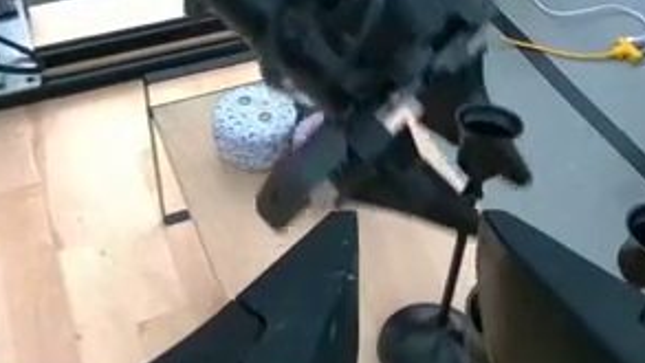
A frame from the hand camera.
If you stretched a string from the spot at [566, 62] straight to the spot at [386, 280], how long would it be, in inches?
78.3
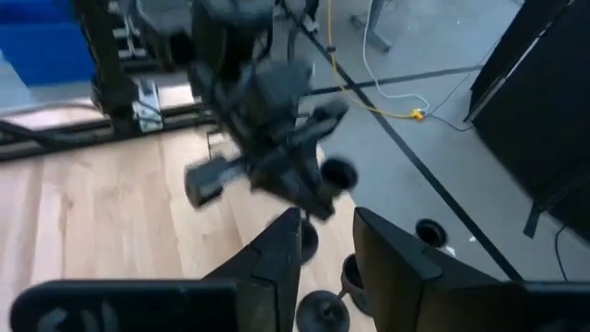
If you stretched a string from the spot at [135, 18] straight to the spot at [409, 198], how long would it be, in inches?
68.3
